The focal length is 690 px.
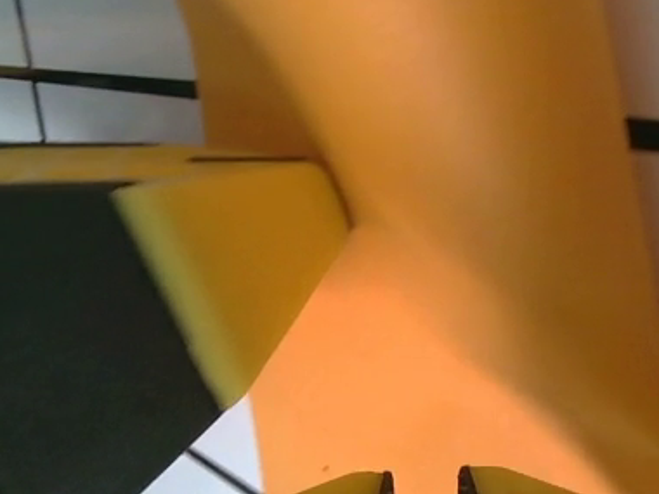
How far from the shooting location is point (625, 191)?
0.262 ft

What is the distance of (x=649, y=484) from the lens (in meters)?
0.089

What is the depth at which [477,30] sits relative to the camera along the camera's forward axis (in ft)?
0.272

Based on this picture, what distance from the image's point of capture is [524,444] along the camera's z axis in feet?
0.338

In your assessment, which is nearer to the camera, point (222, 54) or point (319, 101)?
point (319, 101)

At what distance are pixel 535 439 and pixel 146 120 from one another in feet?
0.378

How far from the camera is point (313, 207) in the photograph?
0.380 ft

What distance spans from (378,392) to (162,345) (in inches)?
1.79

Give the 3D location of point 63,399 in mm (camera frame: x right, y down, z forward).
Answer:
(-35, 20, 95)

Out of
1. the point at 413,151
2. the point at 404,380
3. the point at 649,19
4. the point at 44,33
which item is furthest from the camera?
the point at 44,33

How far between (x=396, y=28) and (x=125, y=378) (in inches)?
2.36

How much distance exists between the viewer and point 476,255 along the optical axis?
3.73 inches

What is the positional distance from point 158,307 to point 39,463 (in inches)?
1.04

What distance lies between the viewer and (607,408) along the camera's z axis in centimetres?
8.9

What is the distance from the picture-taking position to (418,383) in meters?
0.117

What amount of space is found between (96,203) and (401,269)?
0.153 ft

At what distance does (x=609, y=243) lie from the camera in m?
0.082

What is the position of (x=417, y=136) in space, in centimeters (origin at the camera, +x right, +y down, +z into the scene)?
(1.2, -1.6, 9.6)

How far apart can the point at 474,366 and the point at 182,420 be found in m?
0.044

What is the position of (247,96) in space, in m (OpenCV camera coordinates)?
(-0.016, -0.029, 0.135)

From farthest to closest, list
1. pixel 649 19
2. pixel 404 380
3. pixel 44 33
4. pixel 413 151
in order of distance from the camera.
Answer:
1. pixel 44 33
2. pixel 404 380
3. pixel 413 151
4. pixel 649 19

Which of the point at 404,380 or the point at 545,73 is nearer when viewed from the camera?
the point at 545,73

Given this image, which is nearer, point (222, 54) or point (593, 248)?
point (593, 248)
